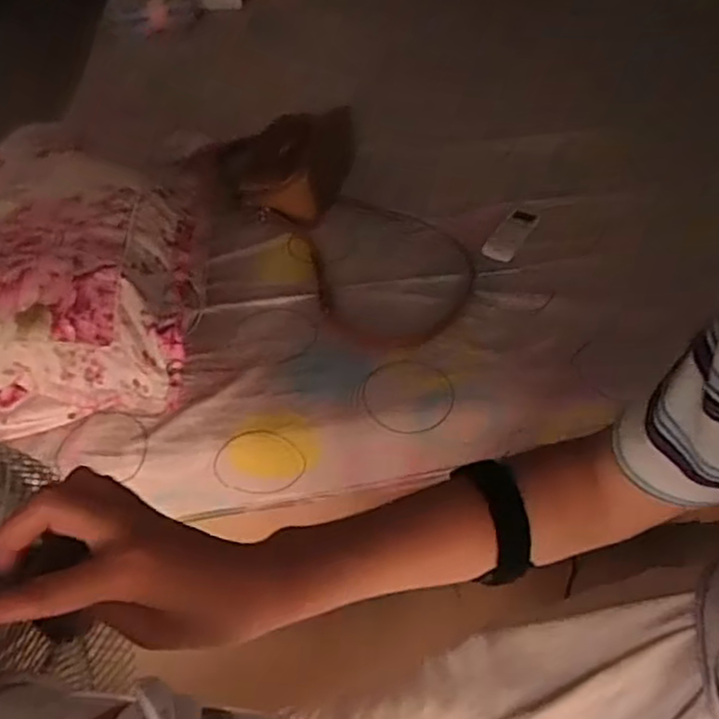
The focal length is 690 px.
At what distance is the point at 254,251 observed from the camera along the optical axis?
111.7 cm

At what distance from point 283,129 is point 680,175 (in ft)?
2.619

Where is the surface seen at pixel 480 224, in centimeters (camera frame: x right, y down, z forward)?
(20.0, -22.3, 114.8)

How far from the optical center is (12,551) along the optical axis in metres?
0.312

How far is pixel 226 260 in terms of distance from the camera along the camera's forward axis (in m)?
1.081

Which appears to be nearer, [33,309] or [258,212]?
[33,309]

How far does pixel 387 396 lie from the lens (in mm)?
896

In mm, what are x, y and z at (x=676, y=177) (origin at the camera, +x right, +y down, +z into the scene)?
(638, -365, 1396)

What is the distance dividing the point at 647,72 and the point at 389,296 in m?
0.854

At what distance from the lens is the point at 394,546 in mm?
390

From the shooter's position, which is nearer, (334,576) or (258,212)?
(334,576)

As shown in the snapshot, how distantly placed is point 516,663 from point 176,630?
0.343m

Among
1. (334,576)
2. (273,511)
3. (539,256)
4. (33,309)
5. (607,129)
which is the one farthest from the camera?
(607,129)

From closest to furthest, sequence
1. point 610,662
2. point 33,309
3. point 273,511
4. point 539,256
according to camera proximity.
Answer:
point 610,662 → point 33,309 → point 273,511 → point 539,256

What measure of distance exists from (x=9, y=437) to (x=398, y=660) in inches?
21.78

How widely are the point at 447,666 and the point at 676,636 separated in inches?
9.09

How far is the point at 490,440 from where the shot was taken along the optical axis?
2.933ft

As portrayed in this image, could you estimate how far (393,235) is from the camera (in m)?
1.113

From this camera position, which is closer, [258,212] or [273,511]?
[273,511]

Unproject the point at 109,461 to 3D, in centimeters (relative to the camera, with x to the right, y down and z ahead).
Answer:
(-30.9, 12.5, 85.6)

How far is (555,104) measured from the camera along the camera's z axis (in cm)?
141.6

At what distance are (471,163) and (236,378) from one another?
0.817 metres

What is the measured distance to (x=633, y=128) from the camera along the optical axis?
4.947ft
